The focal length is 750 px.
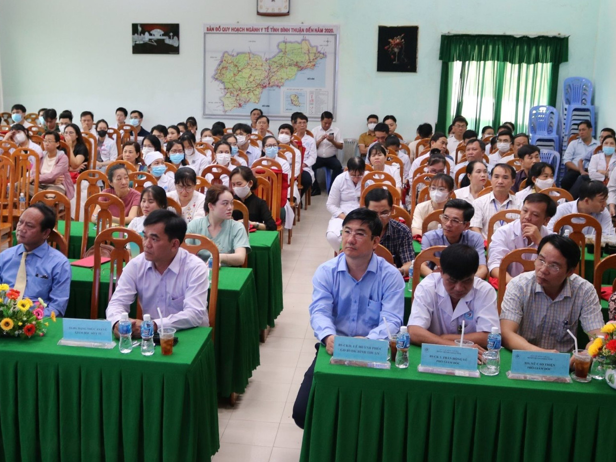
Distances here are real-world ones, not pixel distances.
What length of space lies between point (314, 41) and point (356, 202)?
5270 millimetres

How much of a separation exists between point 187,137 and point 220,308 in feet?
13.5

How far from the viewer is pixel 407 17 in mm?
10827

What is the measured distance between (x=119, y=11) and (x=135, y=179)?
21.5ft

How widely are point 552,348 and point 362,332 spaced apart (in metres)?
0.77

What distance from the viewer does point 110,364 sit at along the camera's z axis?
2.61m

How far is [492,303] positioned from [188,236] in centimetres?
141

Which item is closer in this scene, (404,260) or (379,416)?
(379,416)

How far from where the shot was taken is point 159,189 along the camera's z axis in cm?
433

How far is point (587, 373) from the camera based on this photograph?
2.58 m

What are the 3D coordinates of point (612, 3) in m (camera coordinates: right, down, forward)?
(3.88, -2.91, 9.79)

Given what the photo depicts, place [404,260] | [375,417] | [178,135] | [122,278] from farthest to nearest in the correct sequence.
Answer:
[178,135]
[404,260]
[122,278]
[375,417]

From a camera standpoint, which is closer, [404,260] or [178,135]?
[404,260]

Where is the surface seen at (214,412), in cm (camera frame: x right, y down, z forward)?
(-37, 73, 299)

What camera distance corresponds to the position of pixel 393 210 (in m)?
4.57

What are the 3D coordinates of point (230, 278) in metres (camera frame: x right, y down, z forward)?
(-0.39, 0.24, 3.71)

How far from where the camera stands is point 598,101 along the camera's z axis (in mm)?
10174

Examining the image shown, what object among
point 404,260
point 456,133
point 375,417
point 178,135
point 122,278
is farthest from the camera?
point 456,133

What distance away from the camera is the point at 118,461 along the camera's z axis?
271 cm

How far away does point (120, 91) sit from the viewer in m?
11.6

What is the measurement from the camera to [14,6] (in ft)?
37.5

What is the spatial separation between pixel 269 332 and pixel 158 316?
1650 millimetres

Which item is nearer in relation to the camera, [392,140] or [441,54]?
[392,140]
